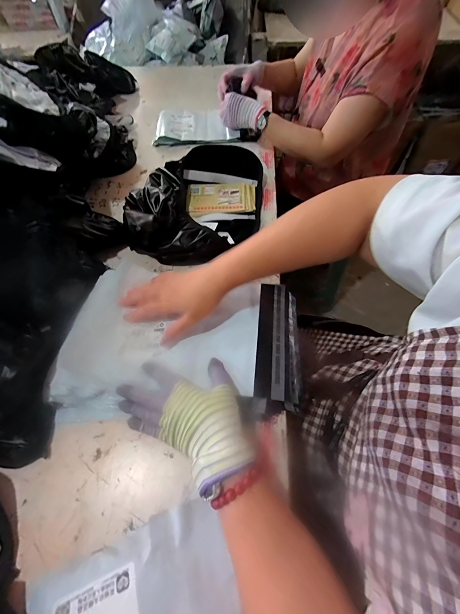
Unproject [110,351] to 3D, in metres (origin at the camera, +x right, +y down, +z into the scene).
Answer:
(-0.181, 0.067, 0.380)

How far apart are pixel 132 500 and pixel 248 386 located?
0.198 metres

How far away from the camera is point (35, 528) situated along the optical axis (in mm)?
296

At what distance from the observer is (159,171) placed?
0.637m

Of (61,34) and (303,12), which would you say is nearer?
(303,12)

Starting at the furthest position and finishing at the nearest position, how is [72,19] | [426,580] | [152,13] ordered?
[72,19] → [152,13] → [426,580]

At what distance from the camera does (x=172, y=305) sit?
0.376 m

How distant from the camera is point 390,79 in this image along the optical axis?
0.519 m

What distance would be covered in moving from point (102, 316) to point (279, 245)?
0.973 ft

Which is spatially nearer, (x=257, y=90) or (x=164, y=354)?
(x=164, y=354)

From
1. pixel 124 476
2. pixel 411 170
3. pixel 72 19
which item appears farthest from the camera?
pixel 411 170

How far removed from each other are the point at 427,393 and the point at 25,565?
0.460 metres

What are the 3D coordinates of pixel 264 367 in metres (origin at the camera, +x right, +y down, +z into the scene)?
(0.052, 0.092, 0.379)

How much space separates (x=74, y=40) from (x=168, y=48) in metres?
0.621

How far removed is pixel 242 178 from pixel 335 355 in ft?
1.530

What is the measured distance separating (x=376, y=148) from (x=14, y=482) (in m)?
1.077

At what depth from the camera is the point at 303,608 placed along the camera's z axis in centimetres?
21.6

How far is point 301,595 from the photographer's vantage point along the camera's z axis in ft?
0.732

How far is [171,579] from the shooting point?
250mm

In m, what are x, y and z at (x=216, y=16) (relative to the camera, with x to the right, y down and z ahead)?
(-0.070, -1.554, 1.340)

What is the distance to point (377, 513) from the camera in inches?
9.32

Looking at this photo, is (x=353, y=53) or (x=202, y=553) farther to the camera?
(x=353, y=53)

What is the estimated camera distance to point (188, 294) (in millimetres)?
371
